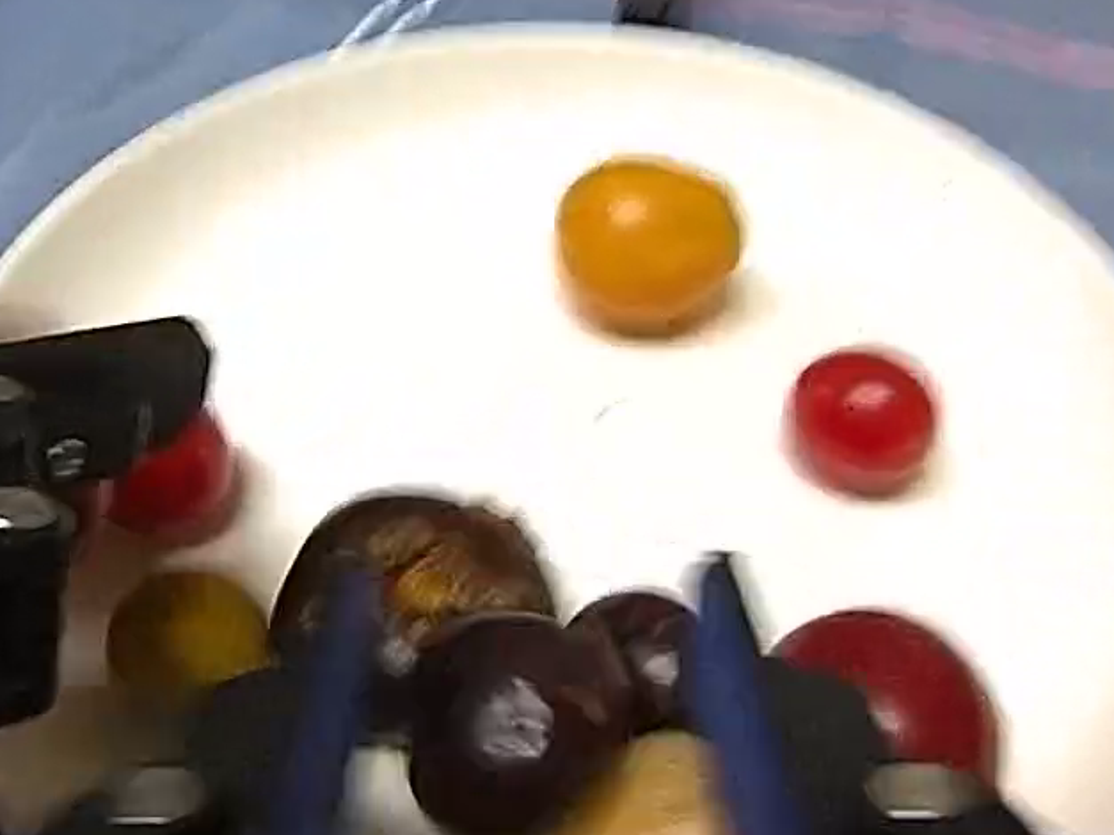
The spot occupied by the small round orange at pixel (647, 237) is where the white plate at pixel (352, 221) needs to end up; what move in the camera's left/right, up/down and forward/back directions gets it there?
Right by 6.9 cm / down by 0.7 cm / back by 4.0 cm.
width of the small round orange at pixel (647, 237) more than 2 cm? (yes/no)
Yes.
